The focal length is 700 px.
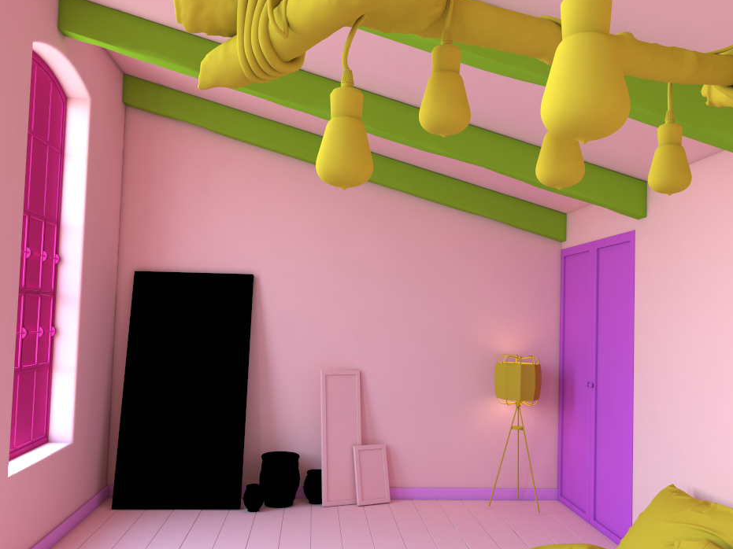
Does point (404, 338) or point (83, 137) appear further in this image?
point (404, 338)

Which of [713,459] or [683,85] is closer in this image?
[683,85]

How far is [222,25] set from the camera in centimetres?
138

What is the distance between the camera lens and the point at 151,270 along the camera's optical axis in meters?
6.93

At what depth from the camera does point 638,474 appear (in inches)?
212

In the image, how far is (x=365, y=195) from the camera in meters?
7.14

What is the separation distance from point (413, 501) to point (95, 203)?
411 cm

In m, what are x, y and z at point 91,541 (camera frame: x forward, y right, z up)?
(5.46, -2.14, -2.08)

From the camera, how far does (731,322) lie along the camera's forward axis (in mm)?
4253

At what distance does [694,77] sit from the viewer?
169cm

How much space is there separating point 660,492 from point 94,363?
4725 mm

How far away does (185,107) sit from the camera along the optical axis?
6.92 meters

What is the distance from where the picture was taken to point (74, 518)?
578cm

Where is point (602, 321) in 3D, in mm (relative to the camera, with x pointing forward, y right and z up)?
(6193, 2107, -418)

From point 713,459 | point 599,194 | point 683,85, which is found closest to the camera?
point 683,85

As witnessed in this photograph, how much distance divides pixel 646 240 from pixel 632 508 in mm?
2113

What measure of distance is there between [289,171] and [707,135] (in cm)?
434

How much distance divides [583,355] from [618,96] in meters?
6.18

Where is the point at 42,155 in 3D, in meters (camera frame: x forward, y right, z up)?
(5.50, -2.53, 0.93)

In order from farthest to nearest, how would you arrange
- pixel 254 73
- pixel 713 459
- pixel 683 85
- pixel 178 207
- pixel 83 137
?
pixel 178 207 → pixel 83 137 → pixel 713 459 → pixel 683 85 → pixel 254 73

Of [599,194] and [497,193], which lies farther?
[497,193]

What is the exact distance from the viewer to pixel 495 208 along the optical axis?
7.09 metres

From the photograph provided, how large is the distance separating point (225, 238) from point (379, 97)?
8.14 feet
